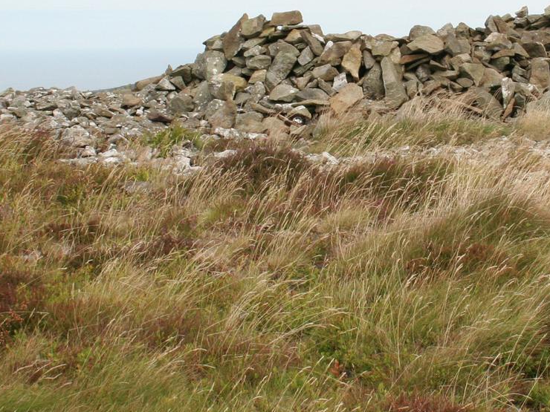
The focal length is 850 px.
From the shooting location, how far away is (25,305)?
544cm

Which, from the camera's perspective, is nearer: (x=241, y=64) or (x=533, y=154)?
(x=533, y=154)

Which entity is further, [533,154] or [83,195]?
[533,154]

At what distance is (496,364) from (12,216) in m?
4.33

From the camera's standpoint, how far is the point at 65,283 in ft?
19.5

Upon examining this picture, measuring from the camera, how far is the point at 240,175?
918 centimetres

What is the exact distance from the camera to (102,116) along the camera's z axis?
18169 mm

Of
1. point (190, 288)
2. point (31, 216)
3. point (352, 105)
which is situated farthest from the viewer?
point (352, 105)

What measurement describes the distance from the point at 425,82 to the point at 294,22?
423cm

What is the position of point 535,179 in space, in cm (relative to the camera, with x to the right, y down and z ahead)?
(263, -26, 835)

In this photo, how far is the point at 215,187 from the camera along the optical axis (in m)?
8.89

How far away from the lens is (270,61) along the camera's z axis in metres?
19.9

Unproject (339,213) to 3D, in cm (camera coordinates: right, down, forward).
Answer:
(59, 6, 777)

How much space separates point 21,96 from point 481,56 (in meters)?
10.3

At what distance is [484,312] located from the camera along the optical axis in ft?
18.6

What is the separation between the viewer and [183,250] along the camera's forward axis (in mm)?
6766

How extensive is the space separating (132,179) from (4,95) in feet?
38.6

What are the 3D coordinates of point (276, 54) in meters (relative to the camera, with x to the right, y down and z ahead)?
(0.04, -3.57, 20.01)

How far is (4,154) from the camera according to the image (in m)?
9.68

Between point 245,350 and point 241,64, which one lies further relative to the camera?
point 241,64

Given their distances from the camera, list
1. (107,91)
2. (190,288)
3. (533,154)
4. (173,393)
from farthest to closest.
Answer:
1. (107,91)
2. (533,154)
3. (190,288)
4. (173,393)

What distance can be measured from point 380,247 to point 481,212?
1243 millimetres

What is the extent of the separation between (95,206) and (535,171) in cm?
473
